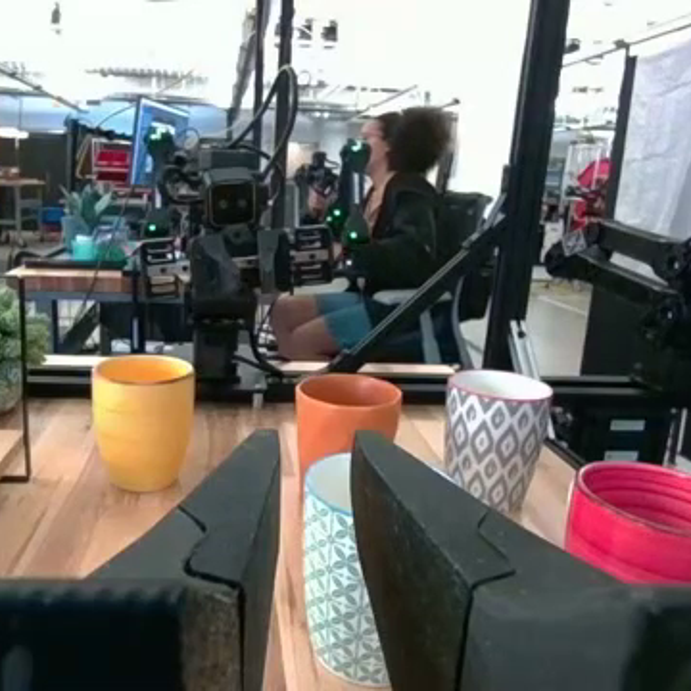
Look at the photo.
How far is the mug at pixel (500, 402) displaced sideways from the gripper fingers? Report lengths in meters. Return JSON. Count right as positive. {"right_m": 0.174}
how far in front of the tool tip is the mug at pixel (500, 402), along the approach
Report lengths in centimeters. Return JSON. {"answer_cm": 35.6}
